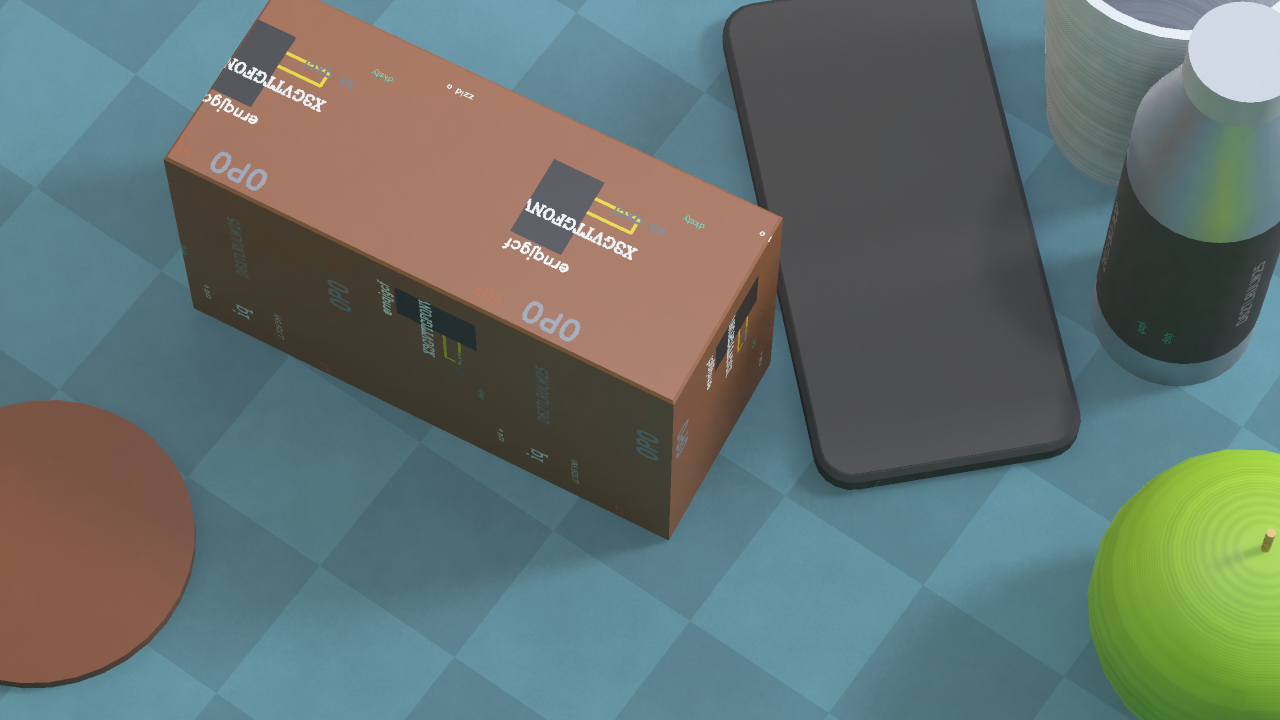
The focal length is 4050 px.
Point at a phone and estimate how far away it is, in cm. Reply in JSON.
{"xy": [899, 239], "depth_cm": 118.0}
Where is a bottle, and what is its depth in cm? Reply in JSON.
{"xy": [1197, 207], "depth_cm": 107.4}
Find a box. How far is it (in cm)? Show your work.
Location: (476, 259)
Edge pixels: (191, 117), (753, 392)
Size in the image = sqrt((753 - 191)**2 + (392 - 117)**2) = 626 px
True size ~ 17.9 cm
Depth = focal length * true size / size in the image = 4050 * 17.9 / 626 = 115.8 cm
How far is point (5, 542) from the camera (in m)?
1.140
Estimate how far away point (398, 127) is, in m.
1.099
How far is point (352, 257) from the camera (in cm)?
108.8
